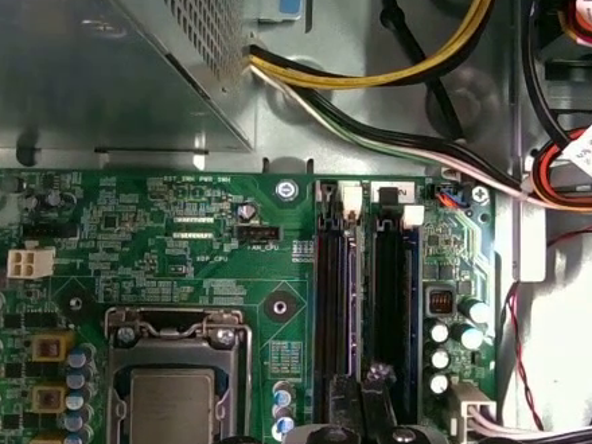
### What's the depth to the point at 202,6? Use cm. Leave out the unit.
11.1

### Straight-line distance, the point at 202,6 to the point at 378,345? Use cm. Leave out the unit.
13.1

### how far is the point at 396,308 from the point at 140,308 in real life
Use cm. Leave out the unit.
9.3

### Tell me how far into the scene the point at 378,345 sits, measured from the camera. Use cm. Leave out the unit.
19.3

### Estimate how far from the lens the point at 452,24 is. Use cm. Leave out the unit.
20.9

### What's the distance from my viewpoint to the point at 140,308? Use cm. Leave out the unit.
20.1

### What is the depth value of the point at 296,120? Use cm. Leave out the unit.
21.1

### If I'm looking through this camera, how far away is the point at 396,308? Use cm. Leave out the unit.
18.9

